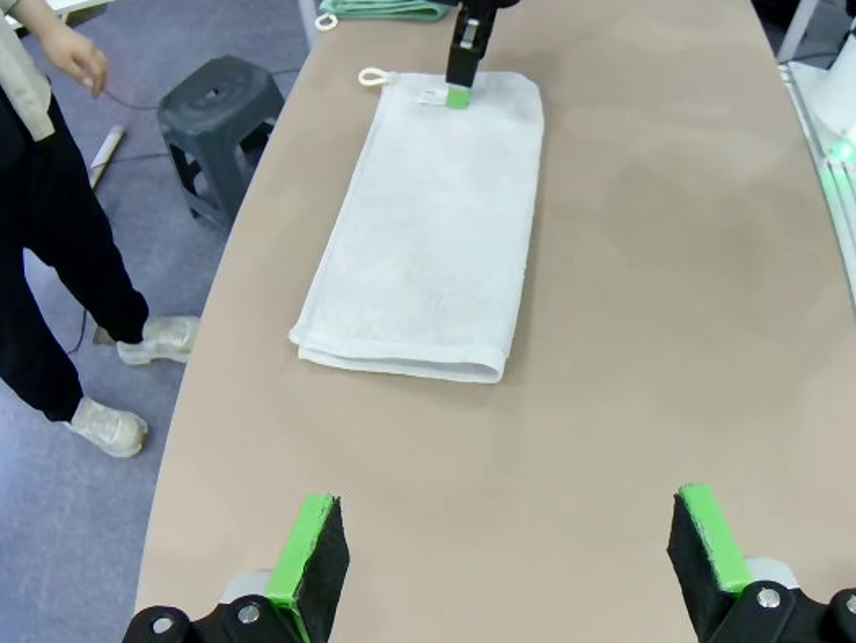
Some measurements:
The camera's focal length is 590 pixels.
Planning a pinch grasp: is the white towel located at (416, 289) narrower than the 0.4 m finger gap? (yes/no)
Yes.
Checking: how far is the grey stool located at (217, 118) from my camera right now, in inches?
Along the camera's viewing axis, the grey stool located at (217, 118) is 48.2 in out.
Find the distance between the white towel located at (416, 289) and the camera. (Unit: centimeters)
Looking through the camera, the white towel located at (416, 289) is about 49.0 cm away.
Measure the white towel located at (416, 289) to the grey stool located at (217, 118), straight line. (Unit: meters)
The estimated distance from the grey stool located at (217, 118) to the white towel located at (416, 289) is 1.071 m.
